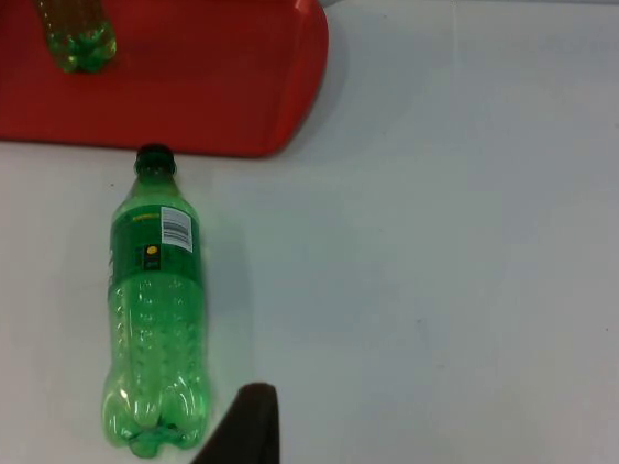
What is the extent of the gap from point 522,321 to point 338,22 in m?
0.397

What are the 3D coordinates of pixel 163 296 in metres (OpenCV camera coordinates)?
(-0.090, 0.040, 0.413)

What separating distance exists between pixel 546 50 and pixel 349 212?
29.7 cm

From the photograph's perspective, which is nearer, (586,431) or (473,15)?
(586,431)

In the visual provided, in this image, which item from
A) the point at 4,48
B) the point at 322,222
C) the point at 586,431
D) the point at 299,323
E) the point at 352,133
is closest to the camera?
the point at 586,431

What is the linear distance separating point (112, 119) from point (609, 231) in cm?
42.9

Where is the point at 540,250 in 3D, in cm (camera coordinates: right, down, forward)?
(17.3, 1.4, 50.5)

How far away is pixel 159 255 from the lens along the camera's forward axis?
431mm

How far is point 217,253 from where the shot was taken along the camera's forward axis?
1.668 ft

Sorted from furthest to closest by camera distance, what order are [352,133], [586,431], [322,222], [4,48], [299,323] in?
1. [4,48]
2. [352,133]
3. [322,222]
4. [299,323]
5. [586,431]

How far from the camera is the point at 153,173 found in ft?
1.666

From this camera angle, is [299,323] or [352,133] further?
[352,133]

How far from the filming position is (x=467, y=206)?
536mm

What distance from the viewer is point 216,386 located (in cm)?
43.5

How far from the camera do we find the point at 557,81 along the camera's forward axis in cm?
64.0

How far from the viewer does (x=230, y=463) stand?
0.084 metres

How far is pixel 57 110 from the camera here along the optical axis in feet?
2.024

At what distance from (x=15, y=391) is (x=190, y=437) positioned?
127mm

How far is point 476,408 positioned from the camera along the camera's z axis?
0.421 m

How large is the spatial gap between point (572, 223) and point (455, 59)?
22.6 centimetres

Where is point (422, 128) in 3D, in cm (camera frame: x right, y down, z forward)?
(10.1, -9.3, 60.1)

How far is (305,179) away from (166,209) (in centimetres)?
14.1

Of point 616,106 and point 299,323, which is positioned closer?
point 299,323
